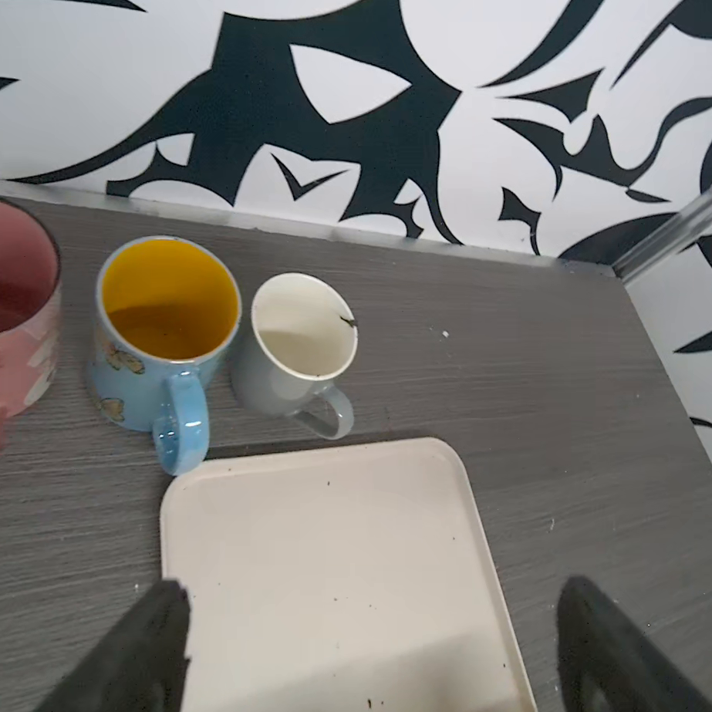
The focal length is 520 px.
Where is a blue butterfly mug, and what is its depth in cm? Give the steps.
Location: (166, 299)
Opposite edges: (135, 430), (183, 239)
Span in the image = sqrt((183 - 135)^2 + (430 - 239)^2) = 197 px
True span: about 12.8 cm
Depth = focal length * true span / span in the image = 520 * 12.8 / 197 = 33.8 cm
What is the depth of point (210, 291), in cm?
35.1
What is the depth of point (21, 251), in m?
0.30
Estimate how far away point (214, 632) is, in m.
0.34
